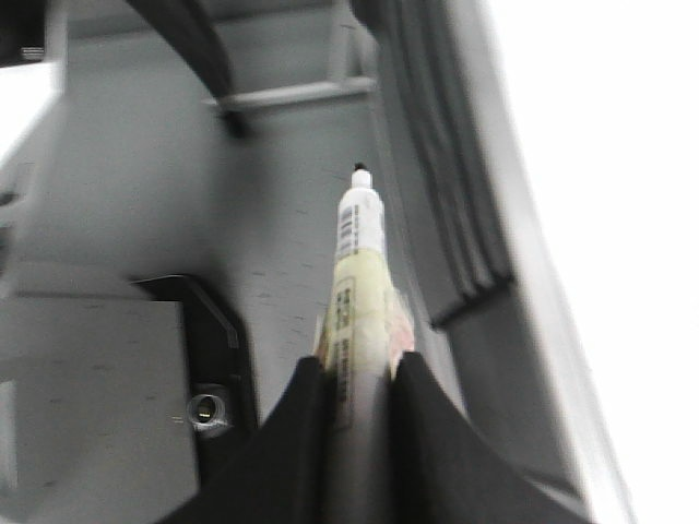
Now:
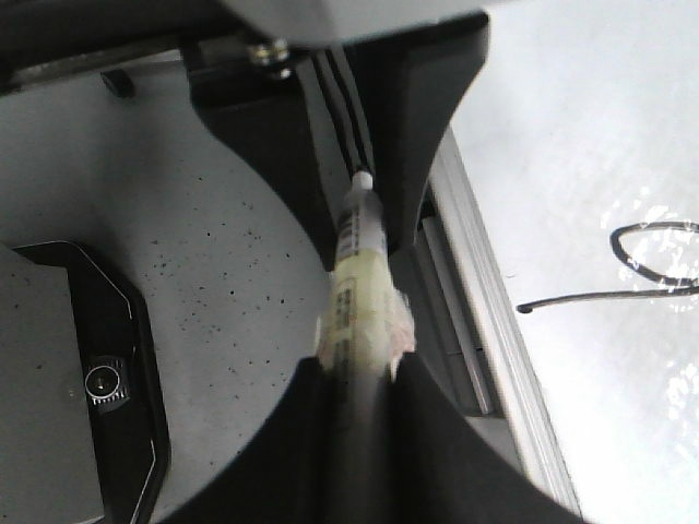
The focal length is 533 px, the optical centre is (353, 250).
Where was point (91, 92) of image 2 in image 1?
[206, 133]
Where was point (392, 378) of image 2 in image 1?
on the gripper
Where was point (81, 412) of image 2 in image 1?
[185, 439]
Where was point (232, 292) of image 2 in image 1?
hidden
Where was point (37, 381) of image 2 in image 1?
[149, 411]
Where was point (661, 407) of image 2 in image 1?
out of view
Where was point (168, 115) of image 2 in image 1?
[273, 151]
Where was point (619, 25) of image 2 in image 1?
out of view
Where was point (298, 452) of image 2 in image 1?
on the gripper
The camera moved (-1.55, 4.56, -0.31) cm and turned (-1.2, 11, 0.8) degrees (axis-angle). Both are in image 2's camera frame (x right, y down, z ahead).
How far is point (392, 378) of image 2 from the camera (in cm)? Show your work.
Match in image 1: it moves with the camera, so can't triangulate
Estimated depth ≈ 10.5 cm
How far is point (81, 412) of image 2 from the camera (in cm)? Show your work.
Match in image 1: (185, 439)
Lens distortion: small
Corrected for the turn = (185, 439) rotated by (1.2, -11, -0.8) degrees = (68, 445)
Parallax in y = 445 − 412 = 33 px
Pixels from centre = 445 − 250 = 195 px
Depth = (focal length × move down − pixels from centre × move ahead) ÷ parallax = (533 × 4.56 − 195 × (-0.31)) ÷ 33 = (2430.48 − (-60.45)) ÷ 33 = 2490.93 ÷ 33 = 75.5 cm
